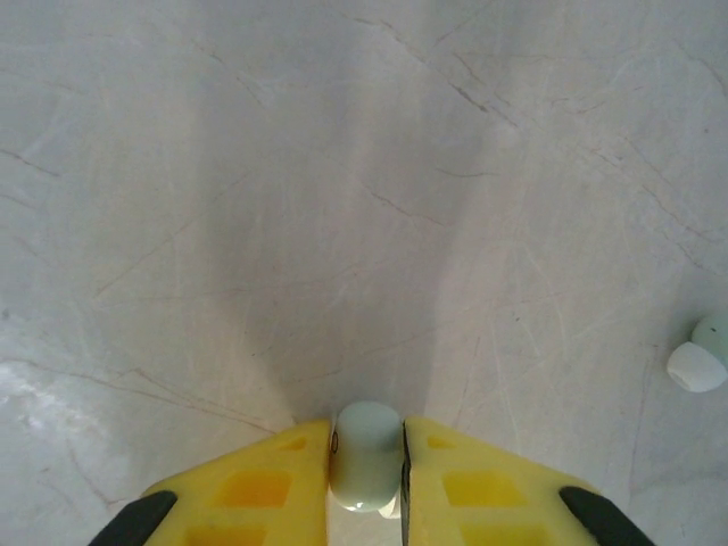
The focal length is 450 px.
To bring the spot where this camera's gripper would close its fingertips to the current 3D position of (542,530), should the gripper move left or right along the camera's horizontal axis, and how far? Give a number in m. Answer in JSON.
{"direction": "right", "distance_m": 0.022}

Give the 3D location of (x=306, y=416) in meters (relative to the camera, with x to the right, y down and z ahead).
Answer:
(-0.011, 0.030, 0.094)

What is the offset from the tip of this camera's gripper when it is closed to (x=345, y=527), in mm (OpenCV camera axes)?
(-5, 22, 7)

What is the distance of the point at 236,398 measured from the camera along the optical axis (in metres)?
0.089

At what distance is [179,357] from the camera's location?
3.35 inches

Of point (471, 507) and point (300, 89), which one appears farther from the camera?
point (300, 89)

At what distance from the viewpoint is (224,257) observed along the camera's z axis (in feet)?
0.277

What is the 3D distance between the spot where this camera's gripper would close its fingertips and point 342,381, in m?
0.013

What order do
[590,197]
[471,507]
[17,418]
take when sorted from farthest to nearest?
[590,197]
[17,418]
[471,507]

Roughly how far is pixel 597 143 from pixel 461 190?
0.117ft

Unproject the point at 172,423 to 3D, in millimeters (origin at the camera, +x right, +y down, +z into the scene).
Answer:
(-36, 29, 87)

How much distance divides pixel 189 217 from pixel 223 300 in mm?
17

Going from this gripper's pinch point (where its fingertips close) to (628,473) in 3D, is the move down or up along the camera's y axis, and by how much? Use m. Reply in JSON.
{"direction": "down", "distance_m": 0.019}

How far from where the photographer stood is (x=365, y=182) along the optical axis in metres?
0.089

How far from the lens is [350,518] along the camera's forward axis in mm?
100

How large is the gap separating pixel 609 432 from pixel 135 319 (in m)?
0.117

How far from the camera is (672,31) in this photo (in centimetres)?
10.2

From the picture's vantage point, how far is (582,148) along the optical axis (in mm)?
100

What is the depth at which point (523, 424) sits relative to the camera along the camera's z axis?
10.8 cm

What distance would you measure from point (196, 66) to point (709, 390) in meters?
0.150

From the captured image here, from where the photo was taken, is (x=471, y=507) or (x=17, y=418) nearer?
(x=471, y=507)

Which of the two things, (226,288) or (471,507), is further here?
(226,288)

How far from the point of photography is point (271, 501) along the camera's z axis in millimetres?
70

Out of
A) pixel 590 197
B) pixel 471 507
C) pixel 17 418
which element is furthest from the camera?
pixel 590 197

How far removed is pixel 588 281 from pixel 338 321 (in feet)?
0.202

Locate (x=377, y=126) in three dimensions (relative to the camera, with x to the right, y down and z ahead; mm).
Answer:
(4, -29, 88)

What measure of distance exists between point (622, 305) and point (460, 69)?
0.229 feet
